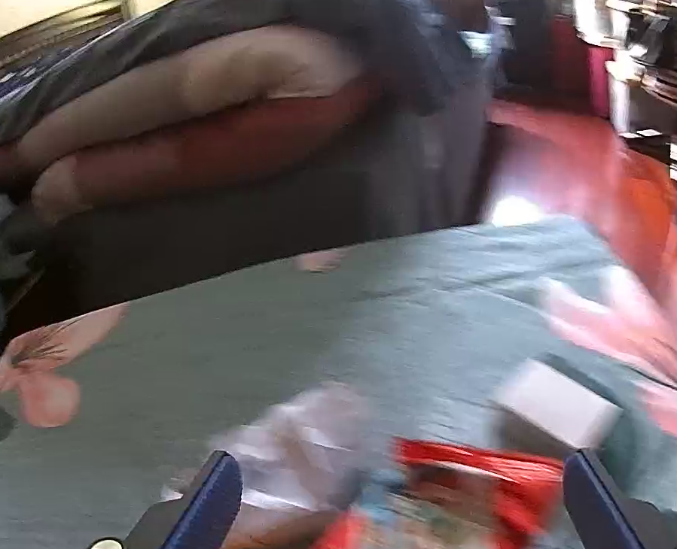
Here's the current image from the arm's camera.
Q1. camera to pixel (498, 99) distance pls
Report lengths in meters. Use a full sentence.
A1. The camera is separated from pixel (498, 99) by 2.335 meters.

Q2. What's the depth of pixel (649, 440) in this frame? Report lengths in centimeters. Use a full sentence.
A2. The camera sees pixel (649, 440) at a depth of 18.0 centimeters.

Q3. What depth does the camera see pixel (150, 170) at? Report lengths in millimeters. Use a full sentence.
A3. Pixel (150, 170) has a depth from the camera of 540 millimeters.

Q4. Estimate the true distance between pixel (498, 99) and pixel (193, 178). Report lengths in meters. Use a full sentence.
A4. Measured point to point, pixel (498, 99) and pixel (193, 178) are 2.263 meters apart.

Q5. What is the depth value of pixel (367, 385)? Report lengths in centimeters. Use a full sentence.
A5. The camera is separated from pixel (367, 385) by 25.0 centimeters.

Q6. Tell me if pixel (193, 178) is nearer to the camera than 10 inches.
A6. no

